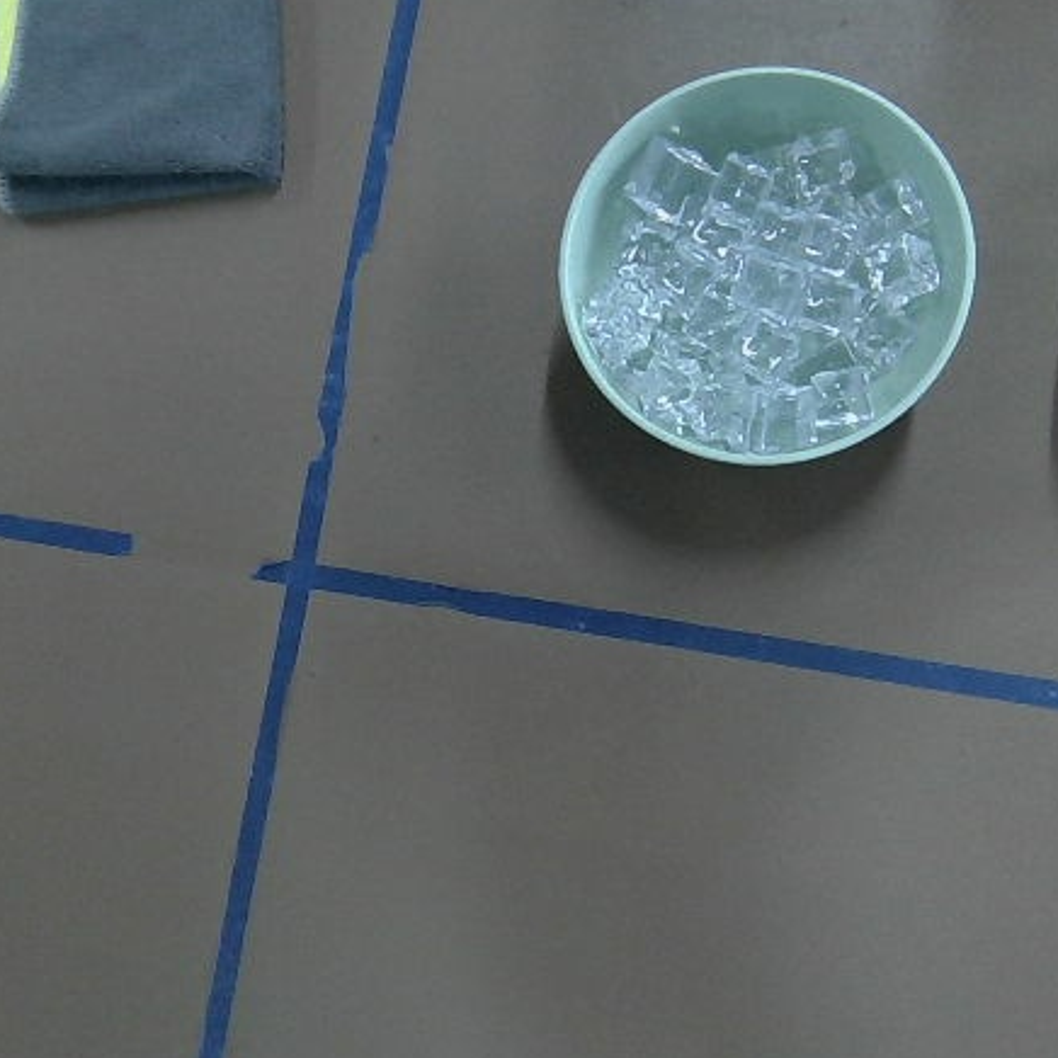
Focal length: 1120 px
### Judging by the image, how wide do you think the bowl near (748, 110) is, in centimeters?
roughly 13.5 cm

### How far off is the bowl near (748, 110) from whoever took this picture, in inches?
roughly 15.3 in

